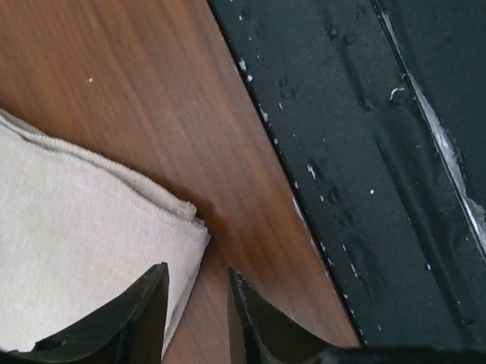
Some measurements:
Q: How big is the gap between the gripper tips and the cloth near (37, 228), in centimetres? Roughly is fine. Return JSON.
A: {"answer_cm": 11}
